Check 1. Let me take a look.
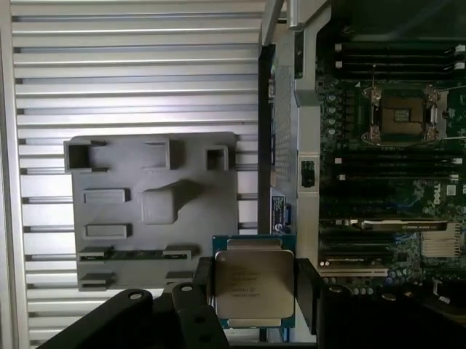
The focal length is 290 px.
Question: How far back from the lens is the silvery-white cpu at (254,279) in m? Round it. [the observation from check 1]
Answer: 0.14 m.

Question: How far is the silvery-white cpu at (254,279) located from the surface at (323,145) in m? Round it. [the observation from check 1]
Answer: 0.26 m.

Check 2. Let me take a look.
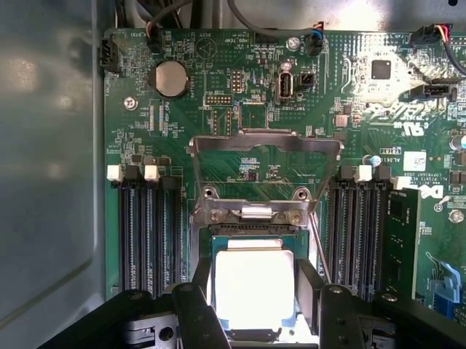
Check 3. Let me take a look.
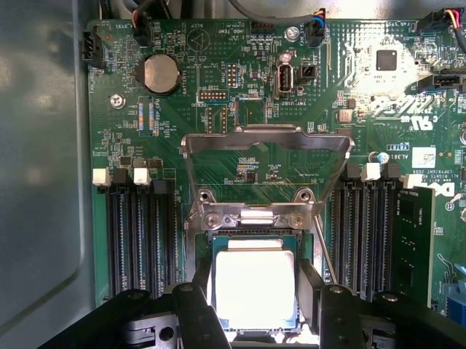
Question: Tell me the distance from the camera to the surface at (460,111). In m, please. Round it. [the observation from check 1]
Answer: 0.36 m.

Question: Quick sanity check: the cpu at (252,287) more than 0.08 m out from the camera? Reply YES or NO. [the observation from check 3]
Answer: YES.

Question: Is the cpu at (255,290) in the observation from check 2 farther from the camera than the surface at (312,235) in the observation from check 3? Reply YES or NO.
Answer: NO.

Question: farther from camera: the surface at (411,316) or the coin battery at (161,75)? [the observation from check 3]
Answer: The coin battery at (161,75).

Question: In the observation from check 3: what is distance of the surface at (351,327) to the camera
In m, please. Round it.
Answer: 0.08 m.

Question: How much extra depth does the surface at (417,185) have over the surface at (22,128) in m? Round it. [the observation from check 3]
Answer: 0.03 m.

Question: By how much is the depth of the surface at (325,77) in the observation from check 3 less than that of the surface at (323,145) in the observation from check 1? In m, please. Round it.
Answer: 0.21 m.

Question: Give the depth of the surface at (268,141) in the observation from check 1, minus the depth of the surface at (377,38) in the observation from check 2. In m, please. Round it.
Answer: 0.20 m.

